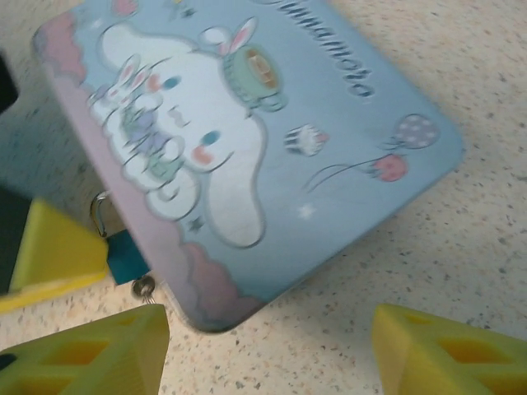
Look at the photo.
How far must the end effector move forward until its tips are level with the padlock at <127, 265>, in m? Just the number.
0.054
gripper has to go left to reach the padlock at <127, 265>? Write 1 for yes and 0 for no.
1
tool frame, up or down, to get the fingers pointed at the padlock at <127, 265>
down
